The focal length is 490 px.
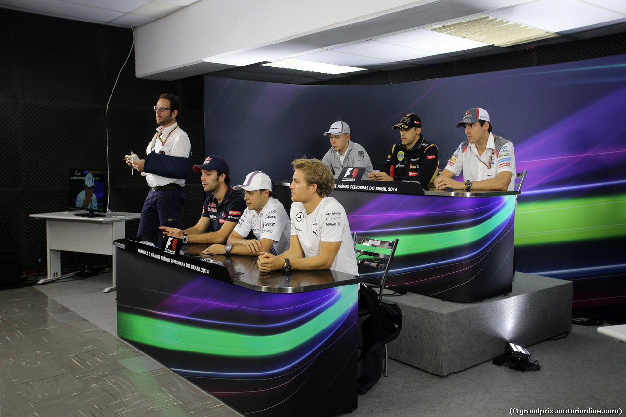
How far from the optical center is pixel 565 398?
275cm

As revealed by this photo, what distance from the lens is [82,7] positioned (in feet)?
16.9

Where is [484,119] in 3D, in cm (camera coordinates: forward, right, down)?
(362, 127, -66)

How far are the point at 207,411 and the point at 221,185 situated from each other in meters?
1.64

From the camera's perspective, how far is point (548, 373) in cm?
312

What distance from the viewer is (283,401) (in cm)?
229

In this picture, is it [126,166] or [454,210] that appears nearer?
[454,210]

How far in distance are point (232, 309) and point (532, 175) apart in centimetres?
368

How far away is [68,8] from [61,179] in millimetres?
1919

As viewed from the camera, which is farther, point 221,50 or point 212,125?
point 212,125

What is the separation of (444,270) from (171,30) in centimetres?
401

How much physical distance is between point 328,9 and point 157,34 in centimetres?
282

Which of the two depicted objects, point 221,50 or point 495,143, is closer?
point 495,143

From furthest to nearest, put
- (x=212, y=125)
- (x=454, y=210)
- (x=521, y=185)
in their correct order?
1. (x=212, y=125)
2. (x=521, y=185)
3. (x=454, y=210)

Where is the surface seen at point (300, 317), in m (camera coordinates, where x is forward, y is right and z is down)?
(2.31, -0.06, 0.52)

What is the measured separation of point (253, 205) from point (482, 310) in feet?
5.48

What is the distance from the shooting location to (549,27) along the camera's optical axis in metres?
4.52

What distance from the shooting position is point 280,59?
5.11 metres

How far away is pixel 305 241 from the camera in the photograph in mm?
2805

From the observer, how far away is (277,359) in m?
2.30

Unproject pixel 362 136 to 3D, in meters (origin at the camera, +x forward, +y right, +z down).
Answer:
(6.52, 0.66, -0.97)

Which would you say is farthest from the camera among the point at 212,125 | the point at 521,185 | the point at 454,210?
the point at 212,125

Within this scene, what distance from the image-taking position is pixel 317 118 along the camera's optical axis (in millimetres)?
6430
